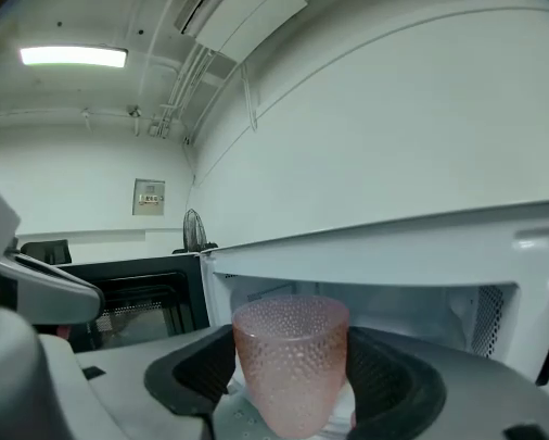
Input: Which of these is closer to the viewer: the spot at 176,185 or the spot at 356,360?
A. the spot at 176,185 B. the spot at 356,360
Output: B. the spot at 356,360
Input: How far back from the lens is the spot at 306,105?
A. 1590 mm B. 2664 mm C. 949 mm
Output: C. 949 mm
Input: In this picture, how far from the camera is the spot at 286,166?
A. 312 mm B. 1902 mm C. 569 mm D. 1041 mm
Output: D. 1041 mm
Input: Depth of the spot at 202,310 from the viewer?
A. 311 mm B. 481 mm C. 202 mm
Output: C. 202 mm
